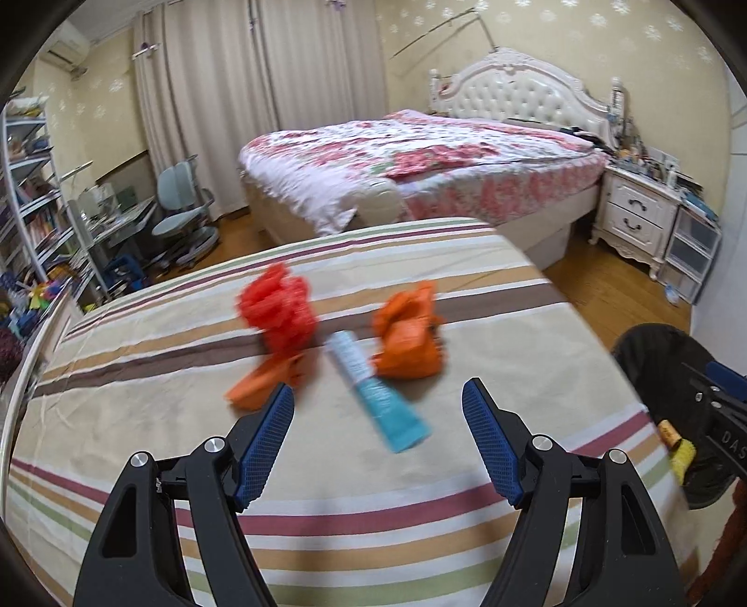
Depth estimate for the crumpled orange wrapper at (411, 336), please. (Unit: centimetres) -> 17
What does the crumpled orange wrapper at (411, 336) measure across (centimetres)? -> 4
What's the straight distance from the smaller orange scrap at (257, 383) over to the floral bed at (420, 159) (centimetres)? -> 68
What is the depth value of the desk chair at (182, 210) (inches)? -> 75
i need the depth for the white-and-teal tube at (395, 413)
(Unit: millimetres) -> 160
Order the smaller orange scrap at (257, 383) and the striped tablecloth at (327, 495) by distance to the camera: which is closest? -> striped tablecloth
